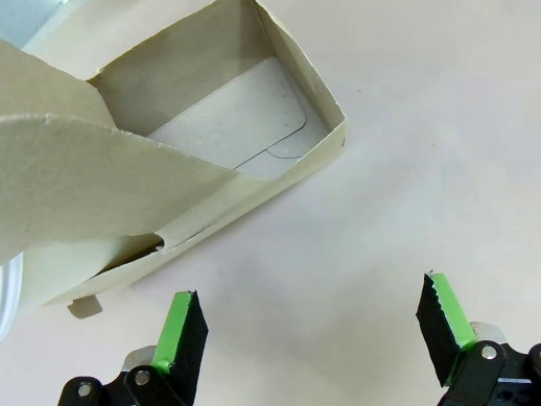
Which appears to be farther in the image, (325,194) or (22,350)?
(22,350)

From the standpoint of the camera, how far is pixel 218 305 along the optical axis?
24.9 cm

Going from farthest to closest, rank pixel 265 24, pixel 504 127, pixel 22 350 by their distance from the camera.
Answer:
pixel 22 350 > pixel 504 127 > pixel 265 24

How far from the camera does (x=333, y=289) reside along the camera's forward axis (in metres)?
0.235

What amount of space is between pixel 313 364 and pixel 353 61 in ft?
0.675

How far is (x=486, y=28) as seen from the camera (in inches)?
8.72

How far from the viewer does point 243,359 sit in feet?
0.801

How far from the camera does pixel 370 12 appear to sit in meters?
0.238

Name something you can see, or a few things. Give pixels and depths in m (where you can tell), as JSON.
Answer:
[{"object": "bare tan tabletop", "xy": [498, 130], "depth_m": 0.219}, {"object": "brown cardboard cup carrier", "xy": [61, 183]}]

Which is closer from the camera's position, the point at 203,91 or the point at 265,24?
the point at 265,24

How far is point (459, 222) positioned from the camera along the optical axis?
8.73 inches

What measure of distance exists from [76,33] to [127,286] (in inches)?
8.77

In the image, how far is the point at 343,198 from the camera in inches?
9.33

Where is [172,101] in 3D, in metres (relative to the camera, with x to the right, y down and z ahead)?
(-0.064, -0.065, 0.235)

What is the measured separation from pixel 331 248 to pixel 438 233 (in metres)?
0.070

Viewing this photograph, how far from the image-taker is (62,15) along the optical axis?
142.0cm

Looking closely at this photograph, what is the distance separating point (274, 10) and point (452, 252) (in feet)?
0.685

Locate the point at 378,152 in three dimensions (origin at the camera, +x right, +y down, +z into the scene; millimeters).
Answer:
(69, -32, 234)
